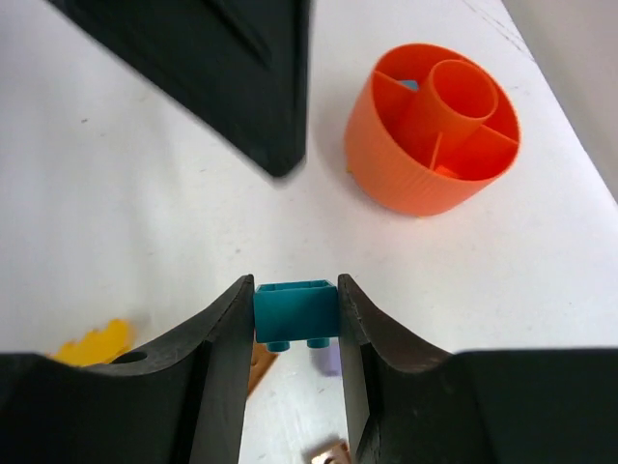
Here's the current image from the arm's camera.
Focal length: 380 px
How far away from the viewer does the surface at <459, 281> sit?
Around 15.1 in.
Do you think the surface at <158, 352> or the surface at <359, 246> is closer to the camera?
The surface at <158, 352> is in front.
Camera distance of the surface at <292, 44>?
Depth: 4.0 in.
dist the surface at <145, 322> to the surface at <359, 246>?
7.9 in
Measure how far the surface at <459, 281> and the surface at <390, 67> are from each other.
Close to 8.7 in.
